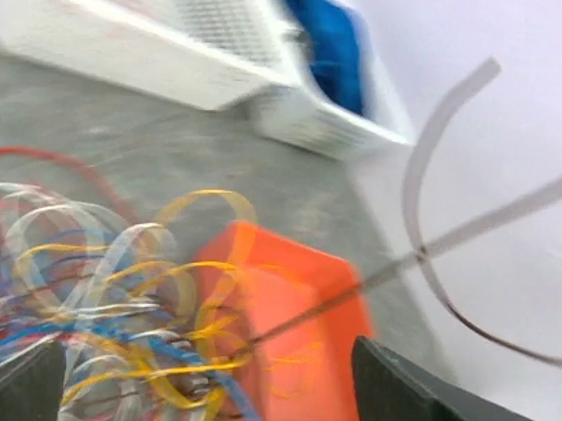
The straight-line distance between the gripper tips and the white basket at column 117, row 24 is 36.9 centimeters.
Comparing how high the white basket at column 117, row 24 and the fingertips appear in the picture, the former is higher.
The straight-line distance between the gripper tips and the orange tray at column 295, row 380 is 39.6 centimeters.
